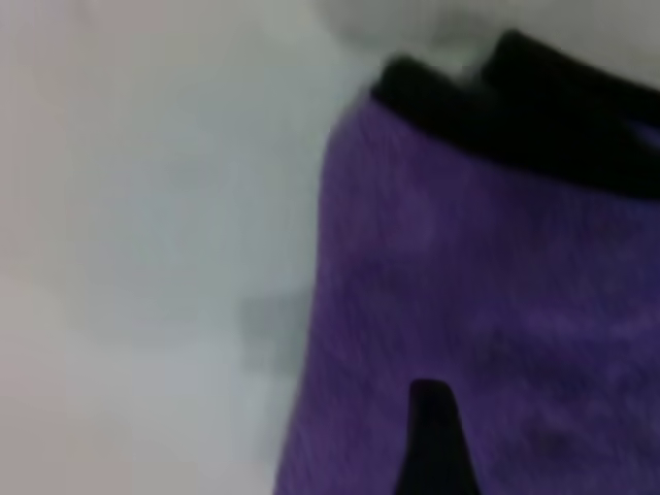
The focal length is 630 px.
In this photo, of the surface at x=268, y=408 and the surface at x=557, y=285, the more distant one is the surface at x=268, y=408.
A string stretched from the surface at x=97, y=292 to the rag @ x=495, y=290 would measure 3.9 in.
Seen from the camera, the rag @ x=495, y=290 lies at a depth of 5.8 in.
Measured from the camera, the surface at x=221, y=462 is 7.0 in away.
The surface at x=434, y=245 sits 5.7 in from the camera.
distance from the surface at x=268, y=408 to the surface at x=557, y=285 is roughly 3.2 in
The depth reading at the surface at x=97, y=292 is 6.4 in.
